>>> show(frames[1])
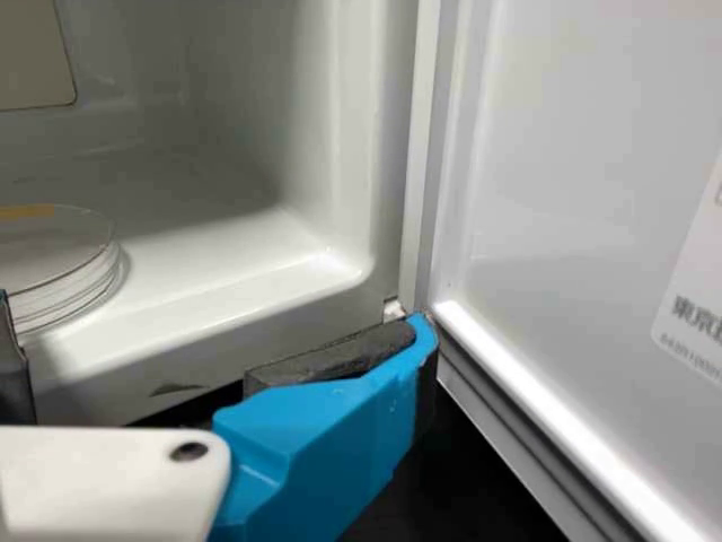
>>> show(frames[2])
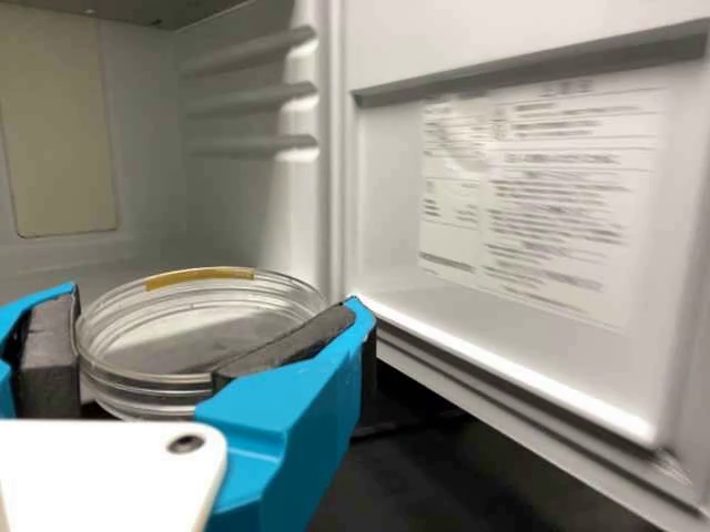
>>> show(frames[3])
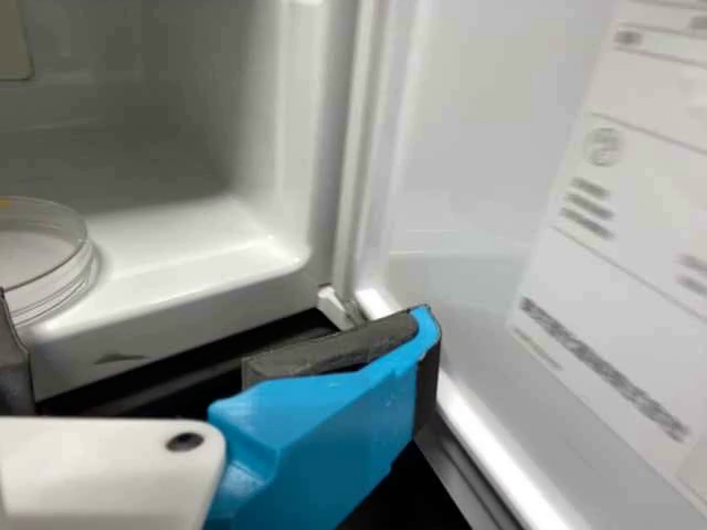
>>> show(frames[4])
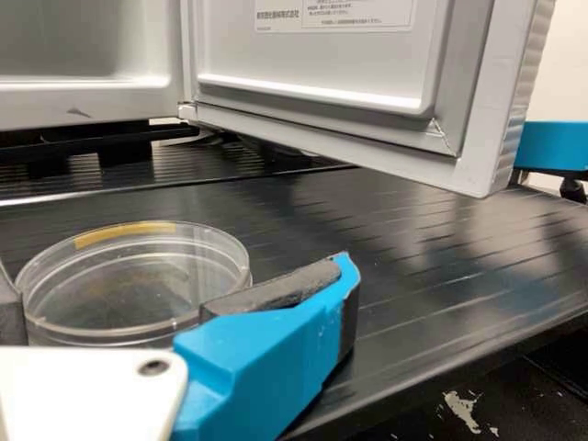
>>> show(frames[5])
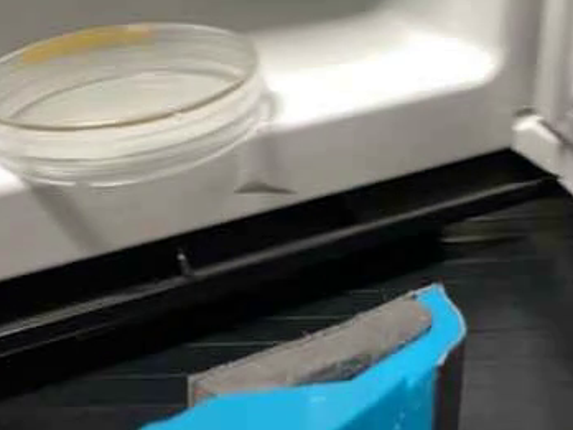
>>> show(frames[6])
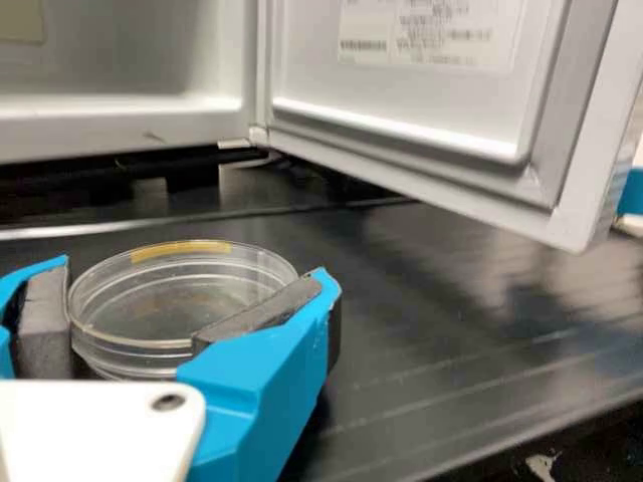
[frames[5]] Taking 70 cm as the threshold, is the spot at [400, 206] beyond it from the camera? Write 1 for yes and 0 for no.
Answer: 0
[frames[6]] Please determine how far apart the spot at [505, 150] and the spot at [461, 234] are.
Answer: Close to 13.1 cm.
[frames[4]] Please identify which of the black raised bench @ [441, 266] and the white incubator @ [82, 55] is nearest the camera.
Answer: I'd say the black raised bench.
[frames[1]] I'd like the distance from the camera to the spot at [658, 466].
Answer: Depth: 14.0 cm.
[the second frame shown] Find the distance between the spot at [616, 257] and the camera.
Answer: Its depth is about 22.9 cm.
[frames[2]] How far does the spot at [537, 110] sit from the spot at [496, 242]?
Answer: I get 7.7 cm.
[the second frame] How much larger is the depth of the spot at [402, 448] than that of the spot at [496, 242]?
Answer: Approximately 7.1 cm.
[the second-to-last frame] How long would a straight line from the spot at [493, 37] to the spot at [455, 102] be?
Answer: Just about 3.0 cm.
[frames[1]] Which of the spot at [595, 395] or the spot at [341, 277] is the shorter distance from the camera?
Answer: Pretty sure it's the spot at [595, 395].
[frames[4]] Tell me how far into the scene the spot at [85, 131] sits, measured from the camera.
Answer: Depth: 41.5 cm.
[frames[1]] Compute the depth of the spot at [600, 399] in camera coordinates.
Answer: Approximately 15.8 cm.
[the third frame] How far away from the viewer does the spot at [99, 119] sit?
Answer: Around 42.3 cm.
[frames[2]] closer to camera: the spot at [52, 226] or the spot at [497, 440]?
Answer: It's the spot at [497, 440].
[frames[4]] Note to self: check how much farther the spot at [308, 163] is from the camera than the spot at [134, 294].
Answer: Around 27.4 cm, I think.
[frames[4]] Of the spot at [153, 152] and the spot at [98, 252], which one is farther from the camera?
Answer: The spot at [153, 152], I'd say.
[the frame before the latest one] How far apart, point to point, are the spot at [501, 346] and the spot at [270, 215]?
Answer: ~10.5 cm
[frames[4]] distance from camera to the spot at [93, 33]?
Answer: It's roughly 52.6 cm from the lens.
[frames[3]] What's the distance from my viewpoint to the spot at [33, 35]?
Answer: 38.3 cm from the camera.
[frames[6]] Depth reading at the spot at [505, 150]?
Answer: Somewhere near 24.7 cm.
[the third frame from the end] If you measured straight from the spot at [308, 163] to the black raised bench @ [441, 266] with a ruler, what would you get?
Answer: Roughly 25.1 cm.
